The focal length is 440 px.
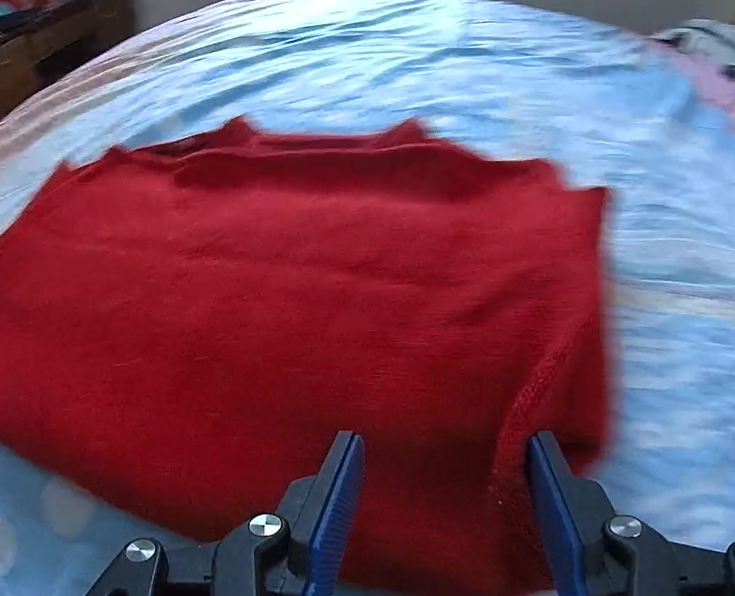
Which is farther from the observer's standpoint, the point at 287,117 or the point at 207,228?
the point at 287,117

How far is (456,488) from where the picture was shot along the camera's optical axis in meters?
0.125

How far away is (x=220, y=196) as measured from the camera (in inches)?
10.12

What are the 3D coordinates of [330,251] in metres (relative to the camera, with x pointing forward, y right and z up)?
(0.203, -0.018, 0.022)

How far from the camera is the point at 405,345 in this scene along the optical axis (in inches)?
6.12

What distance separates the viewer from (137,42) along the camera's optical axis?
81.0 cm

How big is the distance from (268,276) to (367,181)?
0.310 feet

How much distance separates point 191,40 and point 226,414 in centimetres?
82.7

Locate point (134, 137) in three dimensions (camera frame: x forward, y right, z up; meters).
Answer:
(0.356, -0.228, 0.154)

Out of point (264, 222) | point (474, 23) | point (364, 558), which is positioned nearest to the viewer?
point (364, 558)

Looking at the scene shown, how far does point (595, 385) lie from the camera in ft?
0.464

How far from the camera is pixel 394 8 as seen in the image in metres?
0.827

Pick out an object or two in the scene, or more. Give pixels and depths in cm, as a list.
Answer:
- sweater (267, 302): 18.0 cm

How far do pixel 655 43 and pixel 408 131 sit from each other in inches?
40.12

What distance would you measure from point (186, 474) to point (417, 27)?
74.6cm

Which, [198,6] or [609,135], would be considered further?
[198,6]

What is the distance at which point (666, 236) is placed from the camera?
0.239 m

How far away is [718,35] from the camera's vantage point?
2.401 feet
